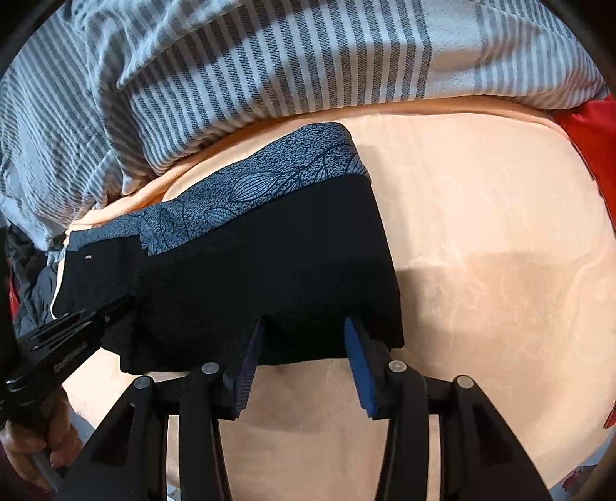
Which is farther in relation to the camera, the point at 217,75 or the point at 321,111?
the point at 321,111

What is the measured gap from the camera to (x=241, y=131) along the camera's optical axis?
0.723 feet

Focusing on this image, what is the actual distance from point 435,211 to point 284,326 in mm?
130

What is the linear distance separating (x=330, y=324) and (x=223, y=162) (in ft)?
0.672

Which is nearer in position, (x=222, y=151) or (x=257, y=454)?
(x=257, y=454)

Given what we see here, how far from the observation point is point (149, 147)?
0.219 m

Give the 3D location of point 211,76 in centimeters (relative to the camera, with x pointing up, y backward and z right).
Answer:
(15.5, -14.3, -7.6)

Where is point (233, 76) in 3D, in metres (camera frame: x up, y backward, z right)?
(0.151, -0.145, -0.057)

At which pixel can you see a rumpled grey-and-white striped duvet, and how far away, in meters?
(289, 66), 0.137 meters

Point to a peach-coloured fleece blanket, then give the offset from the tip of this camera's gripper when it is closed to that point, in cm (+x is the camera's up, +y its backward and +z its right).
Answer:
[501, 251], offset (4.4, 0.2, 14.4)

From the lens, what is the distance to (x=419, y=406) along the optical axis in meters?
0.055

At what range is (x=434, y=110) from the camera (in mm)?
165

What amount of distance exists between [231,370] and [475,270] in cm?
15.9

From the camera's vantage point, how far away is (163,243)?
0.184 metres

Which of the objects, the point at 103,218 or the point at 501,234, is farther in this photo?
the point at 103,218

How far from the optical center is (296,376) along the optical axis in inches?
6.04

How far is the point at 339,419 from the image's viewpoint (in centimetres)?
13.6

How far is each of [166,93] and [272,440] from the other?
0.315m

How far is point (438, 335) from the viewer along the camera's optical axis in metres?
0.131
